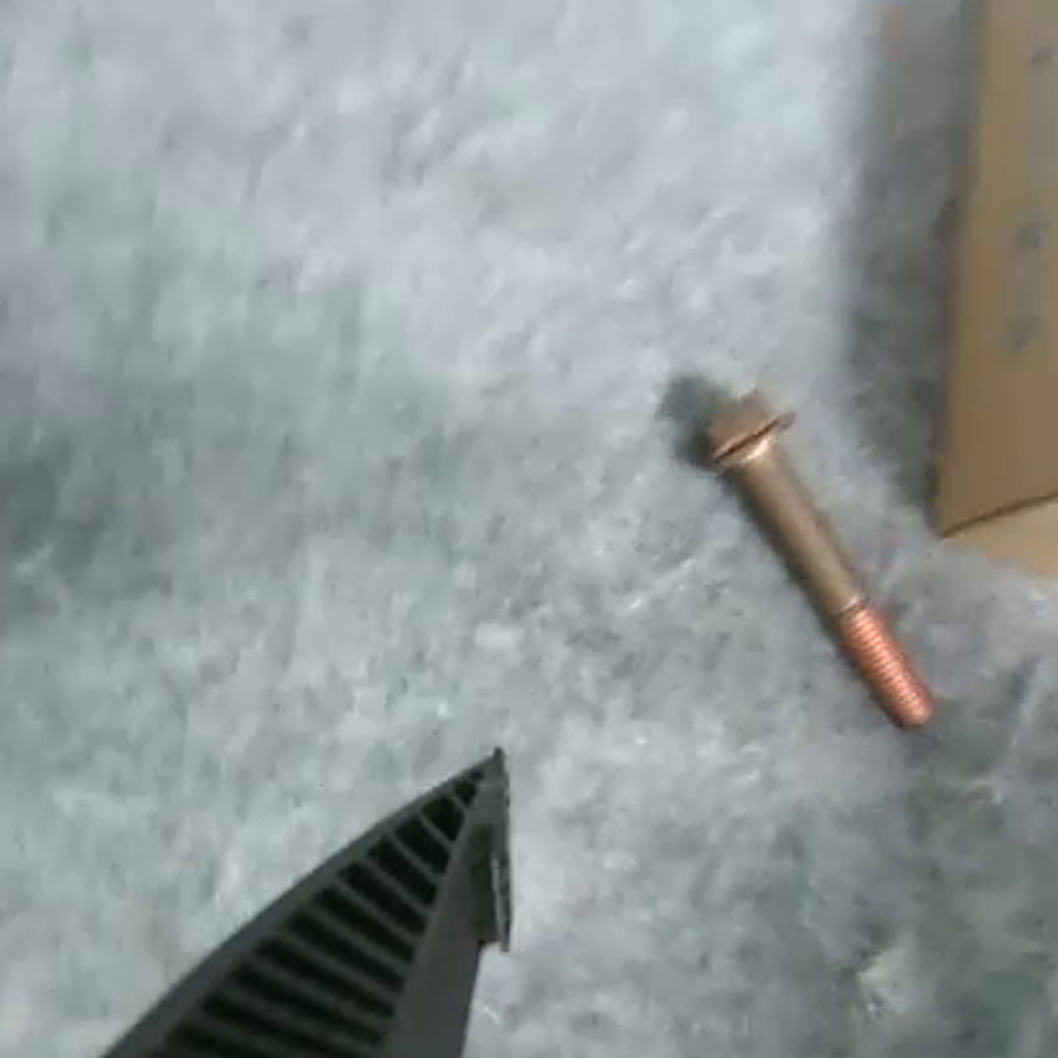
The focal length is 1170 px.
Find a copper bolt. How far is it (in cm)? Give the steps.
Position in the image: (746, 428)
Opposite edges: (733, 402), (887, 713)
Size in the image = √((887 - 733)² + (713 - 402)²) = 347 px
True size ≈ 6.9 cm
Distance from the camera = focal length × true size / size in the image = 1170 × 6.9 / 347 = 23.3 cm
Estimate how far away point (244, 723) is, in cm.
19.4
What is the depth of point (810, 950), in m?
0.221
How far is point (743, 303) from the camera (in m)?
0.247
